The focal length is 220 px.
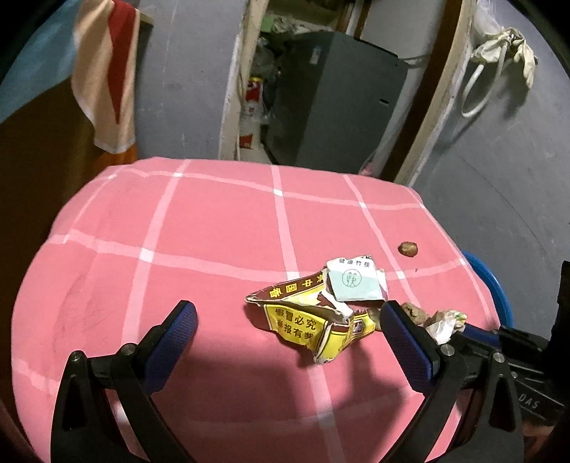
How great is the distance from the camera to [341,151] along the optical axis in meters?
1.048

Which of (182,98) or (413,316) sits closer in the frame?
(413,316)

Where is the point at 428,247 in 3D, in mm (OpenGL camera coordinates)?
(166, -8, -218)

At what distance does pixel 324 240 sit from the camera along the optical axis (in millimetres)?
197

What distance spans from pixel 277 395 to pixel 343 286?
8.7 cm

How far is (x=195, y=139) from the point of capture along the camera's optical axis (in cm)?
48.7

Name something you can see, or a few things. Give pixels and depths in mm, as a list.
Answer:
- white-teal paper packet (352, 281): 151 mm
- torn yellow-red carton (306, 320): 102 mm
- pink cloth (179, 231): 148 mm

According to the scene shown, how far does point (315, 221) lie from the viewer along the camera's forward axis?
21.2cm

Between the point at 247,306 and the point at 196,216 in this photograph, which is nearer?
the point at 247,306

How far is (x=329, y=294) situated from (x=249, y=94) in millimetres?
1419

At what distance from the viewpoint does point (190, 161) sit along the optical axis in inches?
8.83

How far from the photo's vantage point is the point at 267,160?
134.2cm

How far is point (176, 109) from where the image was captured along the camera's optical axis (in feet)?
1.340

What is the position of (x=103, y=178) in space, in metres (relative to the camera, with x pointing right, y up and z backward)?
(-0.195, 0.065, -0.164)

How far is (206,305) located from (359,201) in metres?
0.216

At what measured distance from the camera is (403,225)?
240 mm

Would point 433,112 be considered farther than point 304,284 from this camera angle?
Yes

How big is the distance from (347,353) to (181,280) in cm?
11.6
